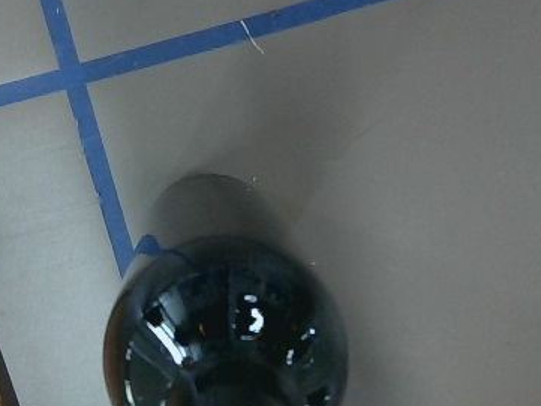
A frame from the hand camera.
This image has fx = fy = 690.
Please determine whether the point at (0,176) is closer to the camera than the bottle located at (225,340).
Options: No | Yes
No
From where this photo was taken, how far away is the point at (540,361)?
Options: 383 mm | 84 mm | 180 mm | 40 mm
383 mm
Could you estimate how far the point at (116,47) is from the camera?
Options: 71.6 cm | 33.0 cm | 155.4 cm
33.0 cm
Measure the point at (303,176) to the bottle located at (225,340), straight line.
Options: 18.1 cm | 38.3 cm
18.1 cm
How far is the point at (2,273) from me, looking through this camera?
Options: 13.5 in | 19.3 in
13.5 in
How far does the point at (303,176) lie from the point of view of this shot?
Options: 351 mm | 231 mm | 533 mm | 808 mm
351 mm
